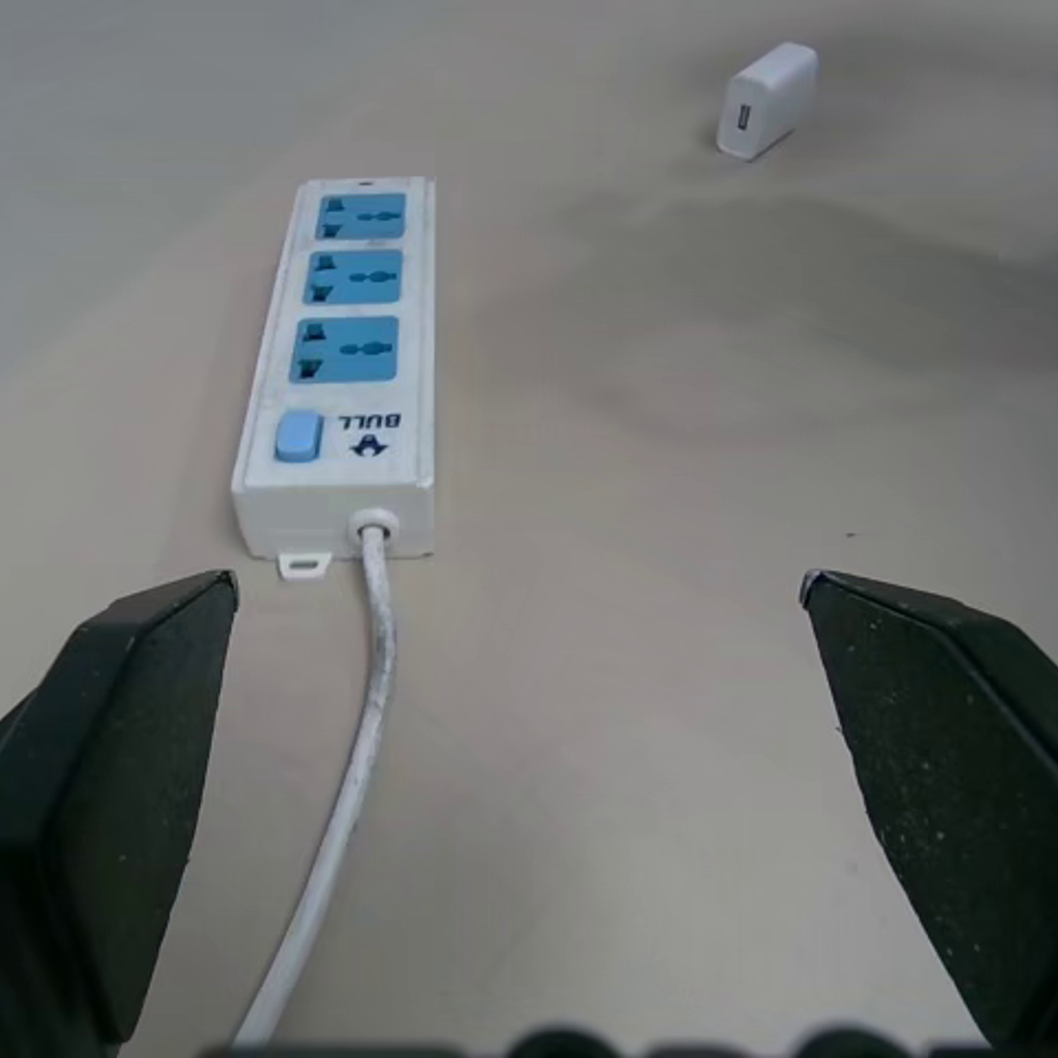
Any idea how wide the power strip is? I need it in inches. Reply in plain English. 2.1 inches or so.
Could you tell me the width of the white charger at (770, 98)? I need it in inches. Reply in plain English. roughly 2.2 inches
